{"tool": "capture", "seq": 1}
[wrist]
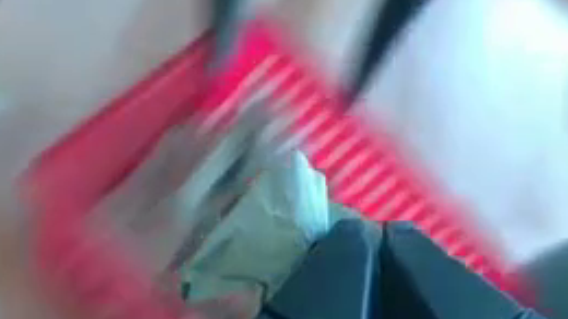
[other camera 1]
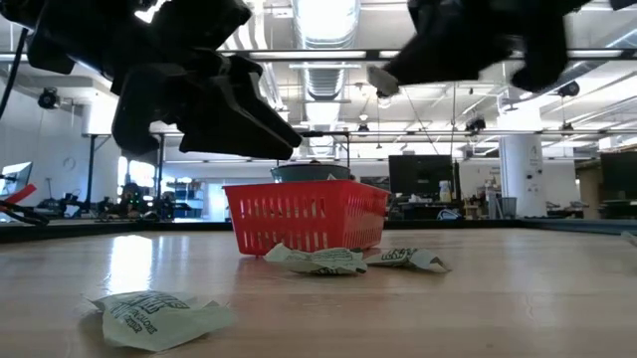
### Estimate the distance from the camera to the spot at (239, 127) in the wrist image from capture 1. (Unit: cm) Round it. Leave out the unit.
25

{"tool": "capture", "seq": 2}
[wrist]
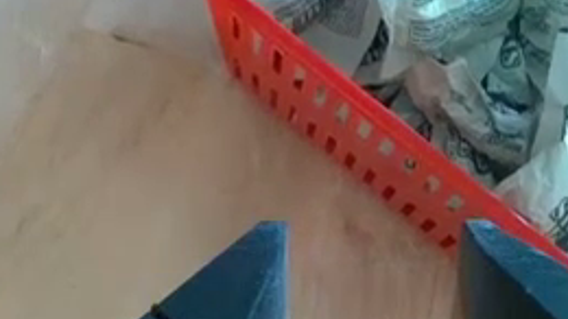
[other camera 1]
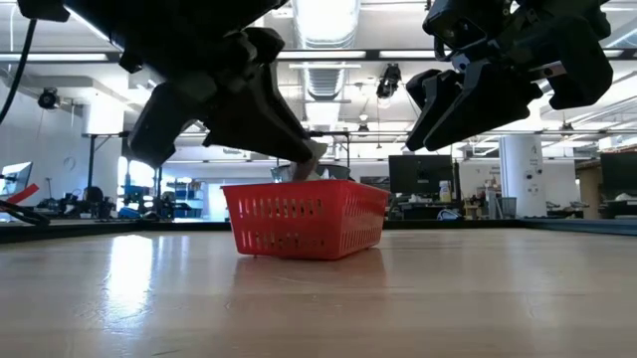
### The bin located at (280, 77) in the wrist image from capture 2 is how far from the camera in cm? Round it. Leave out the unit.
18

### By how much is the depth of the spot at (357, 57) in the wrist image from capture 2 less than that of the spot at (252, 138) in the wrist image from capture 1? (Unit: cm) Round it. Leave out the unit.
4

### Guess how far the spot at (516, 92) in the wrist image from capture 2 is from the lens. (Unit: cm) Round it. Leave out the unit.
21

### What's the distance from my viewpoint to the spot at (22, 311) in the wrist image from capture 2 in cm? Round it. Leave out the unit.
18

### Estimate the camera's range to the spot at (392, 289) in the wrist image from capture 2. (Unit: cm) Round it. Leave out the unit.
20

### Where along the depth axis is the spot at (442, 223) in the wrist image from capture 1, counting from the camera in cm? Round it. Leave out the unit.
25

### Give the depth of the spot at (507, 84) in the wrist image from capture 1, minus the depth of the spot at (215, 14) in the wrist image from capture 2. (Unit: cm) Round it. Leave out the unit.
25

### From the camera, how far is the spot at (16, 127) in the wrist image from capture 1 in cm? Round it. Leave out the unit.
24

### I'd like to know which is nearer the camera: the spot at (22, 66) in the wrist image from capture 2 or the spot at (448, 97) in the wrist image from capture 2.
spot at (448, 97) in the wrist image from capture 2

